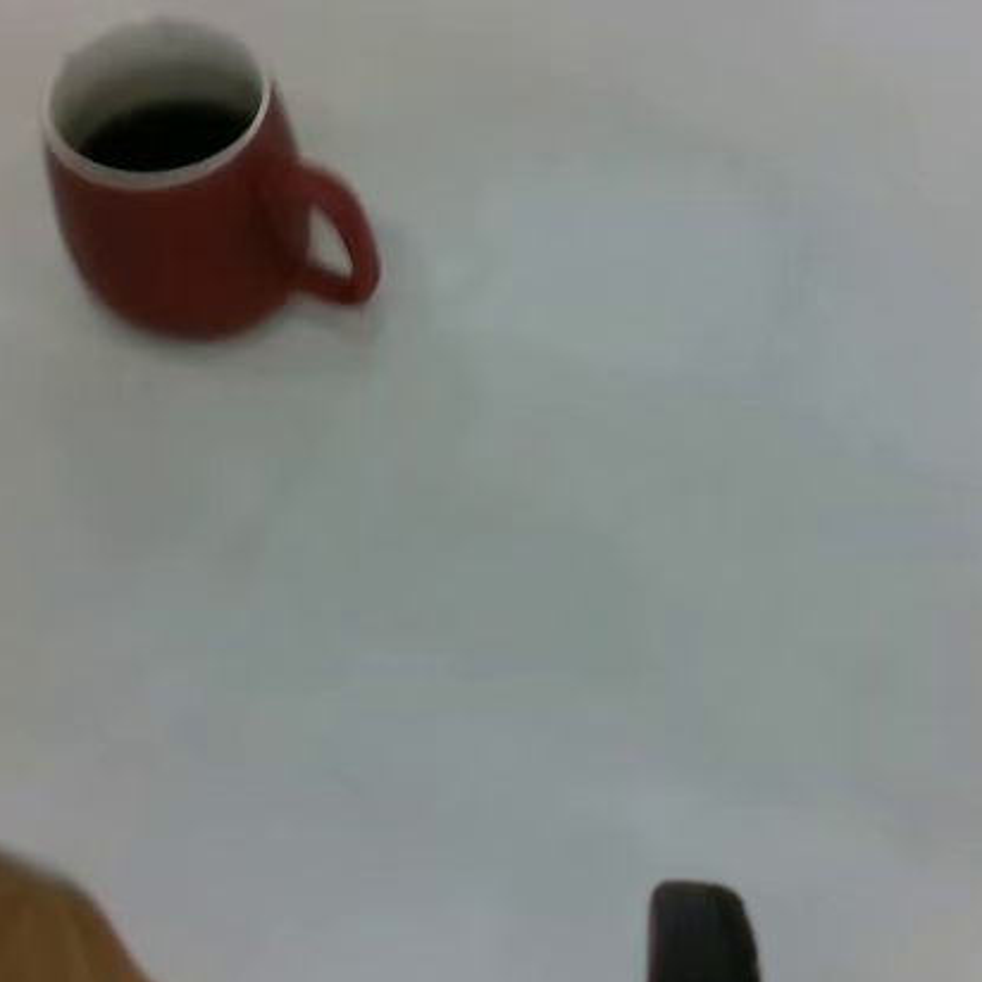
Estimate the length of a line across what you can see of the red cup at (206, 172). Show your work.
Real span ≈ 8.8 cm
Opposite edges: (55, 207), (297, 152)
Span in the image = √((297 − 55)² + (207 − 152)²) = 248 px
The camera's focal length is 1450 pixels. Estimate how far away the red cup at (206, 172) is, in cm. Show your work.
Distance = focal length × real span / span in the image = 1450 × 8.8 / 248 = 51.5 cm
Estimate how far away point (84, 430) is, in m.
0.551
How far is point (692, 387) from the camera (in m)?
0.572
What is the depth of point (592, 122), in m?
0.633
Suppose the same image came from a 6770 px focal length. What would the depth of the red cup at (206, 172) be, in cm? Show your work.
Distance = focal length × real span / span in the image = 6770 × 8.8 / 248 = 240.2 cm
